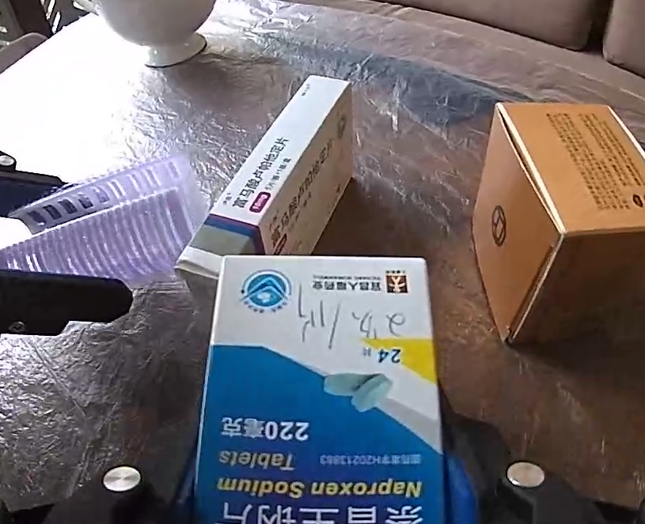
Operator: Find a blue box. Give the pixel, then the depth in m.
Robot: (320, 442), 0.08 metres
